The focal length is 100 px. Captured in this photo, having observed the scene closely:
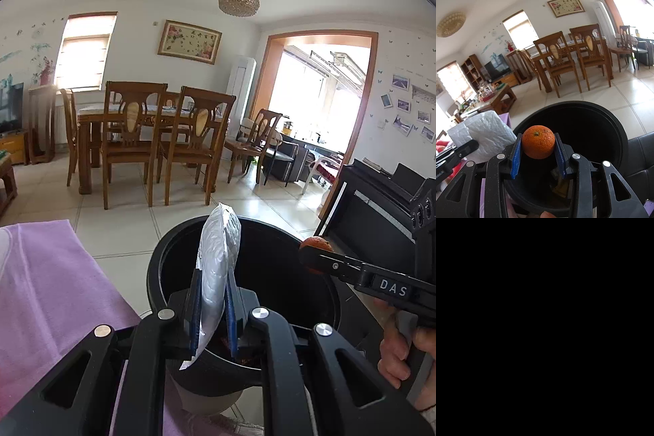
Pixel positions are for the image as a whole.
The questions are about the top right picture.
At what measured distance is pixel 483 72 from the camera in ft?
11.24

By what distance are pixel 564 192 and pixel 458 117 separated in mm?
3264

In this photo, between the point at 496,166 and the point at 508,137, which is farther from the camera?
the point at 508,137

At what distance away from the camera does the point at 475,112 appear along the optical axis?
187.0 cm

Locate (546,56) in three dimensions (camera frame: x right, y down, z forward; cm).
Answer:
(3.1, -78.2, 143.2)

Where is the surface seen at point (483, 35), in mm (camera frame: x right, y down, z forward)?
(-2238, -2847, 2689)

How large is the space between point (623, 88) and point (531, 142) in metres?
1.85

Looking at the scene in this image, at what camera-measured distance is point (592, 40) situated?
1118 mm

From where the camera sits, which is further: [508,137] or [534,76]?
[534,76]

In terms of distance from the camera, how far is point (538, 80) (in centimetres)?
223.6

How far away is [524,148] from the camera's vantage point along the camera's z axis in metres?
0.10

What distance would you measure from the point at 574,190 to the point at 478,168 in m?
0.07

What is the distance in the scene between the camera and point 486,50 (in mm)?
3080

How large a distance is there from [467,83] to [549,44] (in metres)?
4.02

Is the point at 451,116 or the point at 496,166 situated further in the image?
the point at 451,116

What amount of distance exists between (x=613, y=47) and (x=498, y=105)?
3.00 metres

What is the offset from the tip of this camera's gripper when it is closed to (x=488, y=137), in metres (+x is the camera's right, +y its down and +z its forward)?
(-0.083, 0.007, 0.022)

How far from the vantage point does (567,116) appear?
29.9cm

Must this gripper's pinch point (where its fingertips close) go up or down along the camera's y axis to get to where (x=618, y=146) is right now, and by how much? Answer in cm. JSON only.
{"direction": "down", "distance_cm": 3.0}

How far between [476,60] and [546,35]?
289.3 centimetres

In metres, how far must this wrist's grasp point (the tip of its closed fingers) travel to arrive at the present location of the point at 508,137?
0.07

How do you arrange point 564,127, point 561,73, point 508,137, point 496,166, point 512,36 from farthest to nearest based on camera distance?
1. point 512,36
2. point 561,73
3. point 564,127
4. point 508,137
5. point 496,166

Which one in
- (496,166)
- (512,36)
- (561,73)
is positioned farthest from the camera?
(512,36)

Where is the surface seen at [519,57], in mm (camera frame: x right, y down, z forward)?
(-769, -1637, 2916)

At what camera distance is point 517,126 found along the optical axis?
29.1 cm

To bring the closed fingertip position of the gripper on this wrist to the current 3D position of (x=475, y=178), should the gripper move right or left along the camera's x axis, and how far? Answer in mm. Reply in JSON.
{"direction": "left", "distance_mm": 44}

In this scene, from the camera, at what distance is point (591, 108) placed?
0.26m
